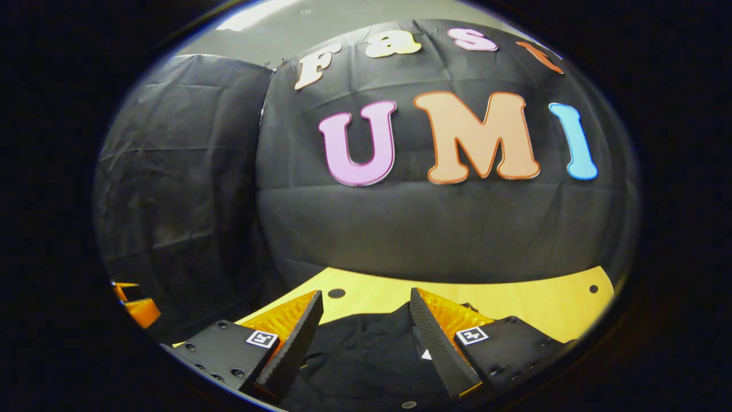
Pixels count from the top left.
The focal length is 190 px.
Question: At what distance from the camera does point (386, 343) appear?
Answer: 31.5 cm

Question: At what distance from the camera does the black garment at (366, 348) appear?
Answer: 30.6 cm

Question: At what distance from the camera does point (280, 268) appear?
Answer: 97.2 cm

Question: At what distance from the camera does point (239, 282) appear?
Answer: 79.8 cm

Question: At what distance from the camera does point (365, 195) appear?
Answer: 60.9 cm

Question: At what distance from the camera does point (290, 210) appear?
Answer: 79.9 cm

